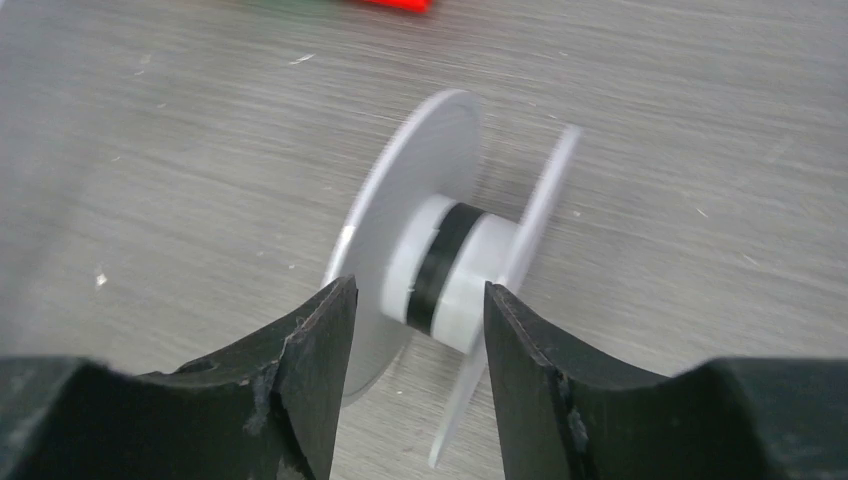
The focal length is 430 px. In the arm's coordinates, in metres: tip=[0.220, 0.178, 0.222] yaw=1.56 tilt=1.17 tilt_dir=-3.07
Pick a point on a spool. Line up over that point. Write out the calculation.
Spool: at (419, 244)
Where the gripper would land: (442, 310)
Offset right in the picture ≈ -0.010 m
Offset up in the picture ≈ 0.031 m
Picture right, in the arm's axes = (cos(yaw), sin(yaw)) = (cos(1.56), sin(1.56)) = (0.011, 1.000)
Picture up, in the arm's axes = (-sin(yaw), cos(yaw)) = (-1.000, 0.011)
Move = offset right × picture right + offset up × picture up = -0.010 × (0.011, 1.000) + 0.031 × (-1.000, 0.011) = (-0.031, -0.010) m
Target = tip + move = (0.220, 0.178) + (-0.031, -0.010) = (0.189, 0.168) m
Length of the move = √((-0.031)² + (-0.010)²) = 0.033 m
Lined up before moving (within 0.02 m)? 0.033 ≥ 0.02, so no
